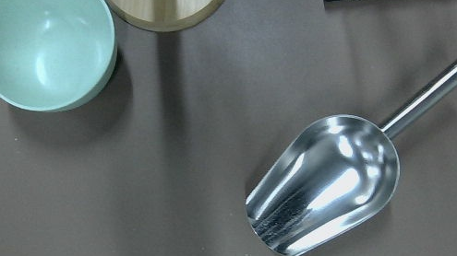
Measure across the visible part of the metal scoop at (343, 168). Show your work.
Actual size ≈ 20.9 cm
Endpoints: (267, 244), (432, 80)
Size in the image = √((432 - 267)² + (244 - 80)²) = 233 px
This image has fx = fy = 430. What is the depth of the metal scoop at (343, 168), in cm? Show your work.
Depth = focal length · actual size / size in the image = 430 · 20.9 / 233 = 38.6 cm
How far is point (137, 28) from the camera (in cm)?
45.2
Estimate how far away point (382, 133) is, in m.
0.370
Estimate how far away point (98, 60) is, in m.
0.441
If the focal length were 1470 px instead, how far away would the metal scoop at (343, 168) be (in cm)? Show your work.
Depth = focal length · actual size / size in the image = 1470 · 20.9 / 233 = 131.9 cm
